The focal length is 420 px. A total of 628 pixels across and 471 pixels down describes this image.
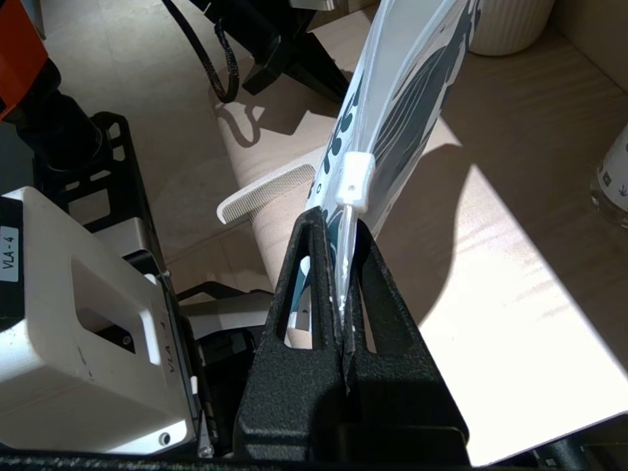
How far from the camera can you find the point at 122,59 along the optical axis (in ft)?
6.470

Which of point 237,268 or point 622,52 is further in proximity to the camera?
point 237,268

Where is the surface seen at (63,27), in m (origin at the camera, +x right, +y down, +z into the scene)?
(-1.405, -1.167, 2.262)

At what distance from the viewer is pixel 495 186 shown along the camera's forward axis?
0.366 m

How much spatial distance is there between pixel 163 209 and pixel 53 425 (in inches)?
48.65

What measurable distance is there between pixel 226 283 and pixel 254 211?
0.899 meters

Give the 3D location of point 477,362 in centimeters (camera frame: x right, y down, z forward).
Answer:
(11.6, 9.0, 30.5)

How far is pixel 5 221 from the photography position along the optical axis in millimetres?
254

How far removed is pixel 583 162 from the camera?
1.189ft

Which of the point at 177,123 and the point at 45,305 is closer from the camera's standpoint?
the point at 45,305

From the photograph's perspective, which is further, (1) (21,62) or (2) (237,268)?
(2) (237,268)

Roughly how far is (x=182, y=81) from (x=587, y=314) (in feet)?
5.942

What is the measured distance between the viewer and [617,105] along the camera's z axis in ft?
1.256

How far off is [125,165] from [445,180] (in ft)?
1.473

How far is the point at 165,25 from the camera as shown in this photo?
202.2cm

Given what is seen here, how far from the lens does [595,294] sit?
1.027 feet

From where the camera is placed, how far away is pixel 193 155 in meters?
1.557
